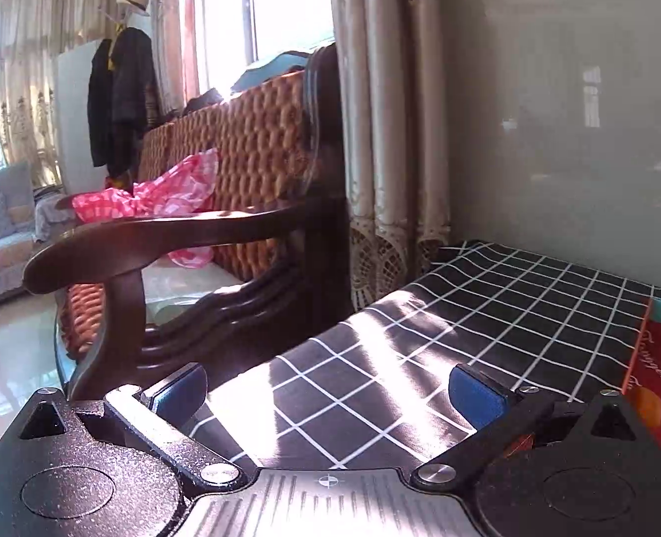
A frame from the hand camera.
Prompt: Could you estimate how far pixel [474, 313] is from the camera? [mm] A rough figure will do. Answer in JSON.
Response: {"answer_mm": 366}

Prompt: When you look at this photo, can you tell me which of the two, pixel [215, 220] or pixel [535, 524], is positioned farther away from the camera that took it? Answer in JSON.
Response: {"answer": "pixel [215, 220]"}

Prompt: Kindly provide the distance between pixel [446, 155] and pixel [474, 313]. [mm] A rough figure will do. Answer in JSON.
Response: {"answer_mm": 316}

